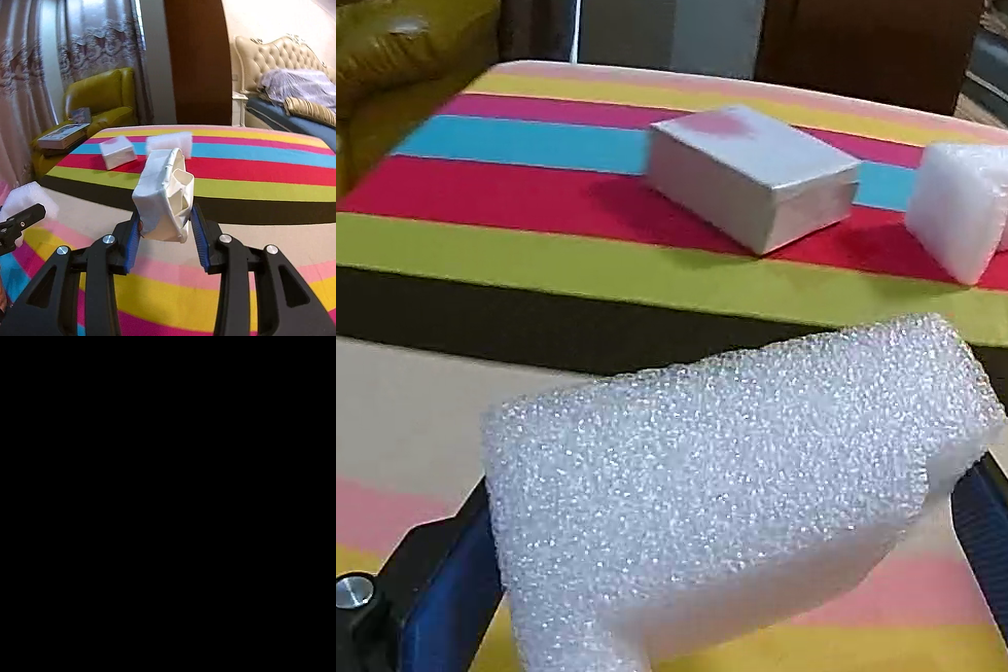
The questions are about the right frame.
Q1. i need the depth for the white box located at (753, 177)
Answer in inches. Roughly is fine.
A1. 11 inches.

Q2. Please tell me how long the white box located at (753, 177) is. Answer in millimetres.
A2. 105 millimetres.

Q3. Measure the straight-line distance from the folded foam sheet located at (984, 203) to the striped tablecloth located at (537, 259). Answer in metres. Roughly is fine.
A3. 0.20 metres.

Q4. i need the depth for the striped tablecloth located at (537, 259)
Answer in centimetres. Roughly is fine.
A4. 27 centimetres.

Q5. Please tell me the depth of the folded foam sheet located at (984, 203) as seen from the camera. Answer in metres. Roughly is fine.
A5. 0.28 metres.

